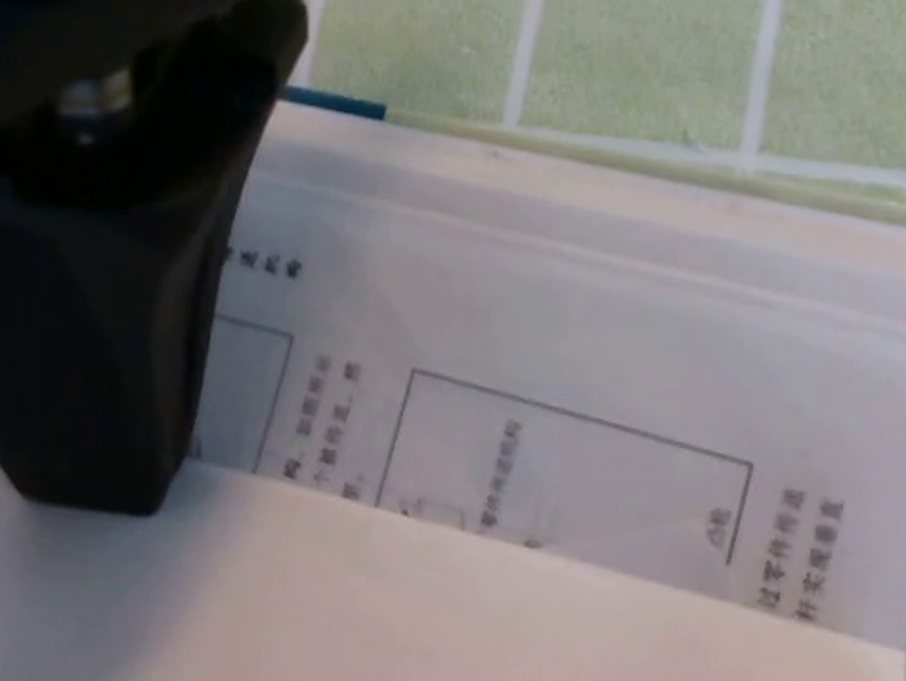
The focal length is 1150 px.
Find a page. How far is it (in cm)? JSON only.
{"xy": [539, 393], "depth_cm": 18.1}
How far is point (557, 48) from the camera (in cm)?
21.2
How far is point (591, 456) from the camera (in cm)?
17.7
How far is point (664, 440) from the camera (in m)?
0.175
